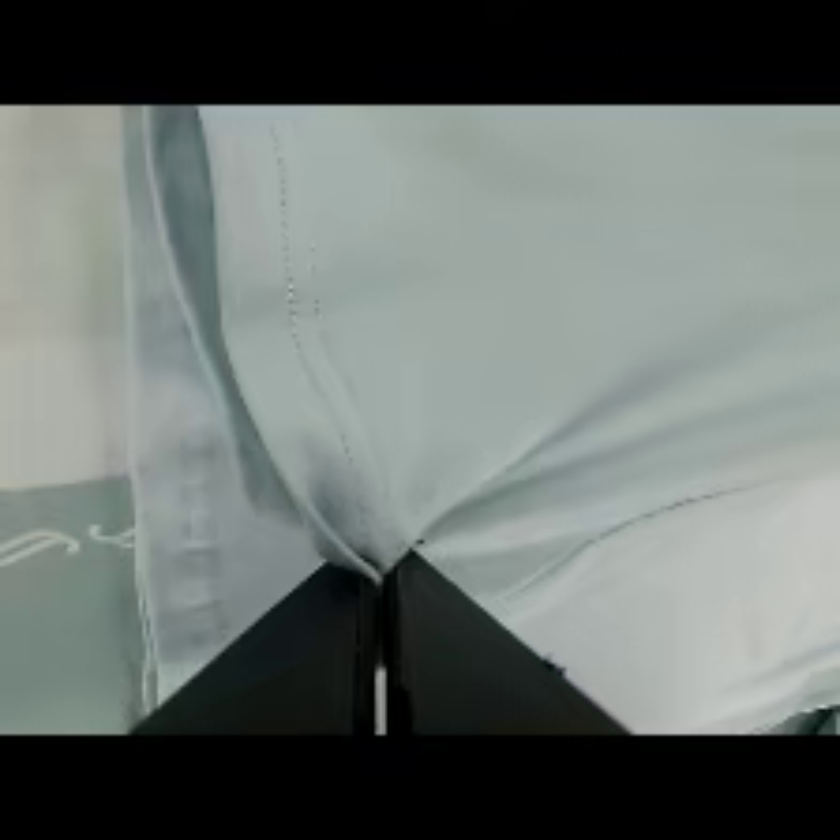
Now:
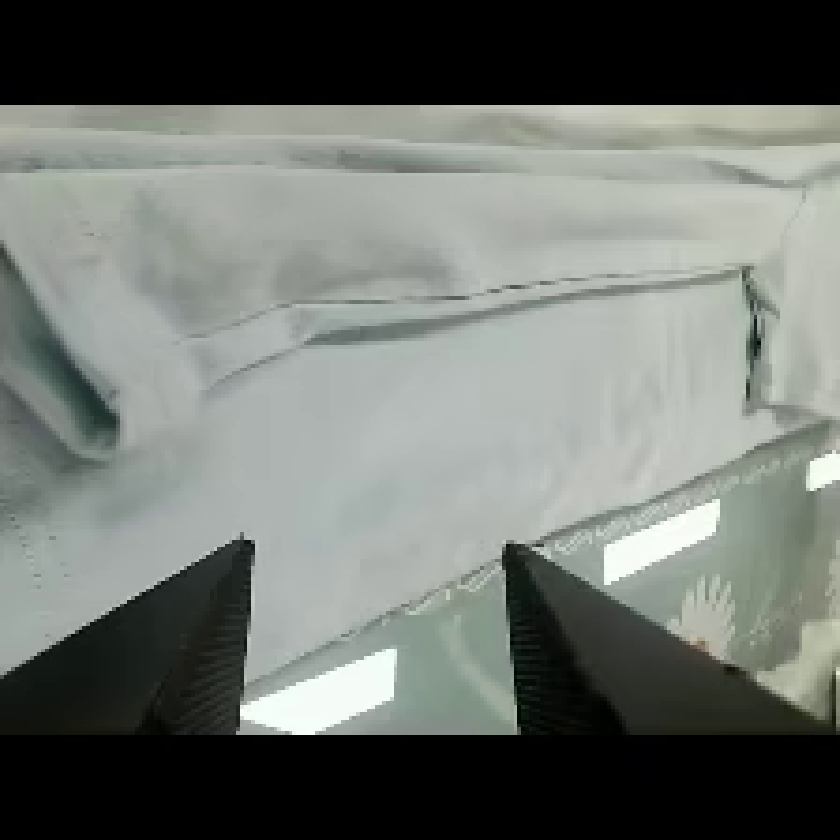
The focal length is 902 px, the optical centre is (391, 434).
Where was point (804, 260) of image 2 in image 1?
out of view
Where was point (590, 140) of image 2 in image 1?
out of view
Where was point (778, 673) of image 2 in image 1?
out of view
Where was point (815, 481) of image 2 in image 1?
out of view
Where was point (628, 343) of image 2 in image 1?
out of view
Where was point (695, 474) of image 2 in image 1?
out of view
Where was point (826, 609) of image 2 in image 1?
out of view
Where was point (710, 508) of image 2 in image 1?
out of view
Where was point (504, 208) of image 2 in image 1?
out of view
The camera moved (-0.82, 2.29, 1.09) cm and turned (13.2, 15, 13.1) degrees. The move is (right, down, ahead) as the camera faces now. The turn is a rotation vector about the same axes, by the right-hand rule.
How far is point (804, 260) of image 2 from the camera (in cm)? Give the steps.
In image 1: out of view, so can't triangulate
Depth by eye ≈ 56.0 cm
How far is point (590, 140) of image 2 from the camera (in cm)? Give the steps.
In image 1: out of view, so can't triangulate
Depth by eye ≈ 36.3 cm
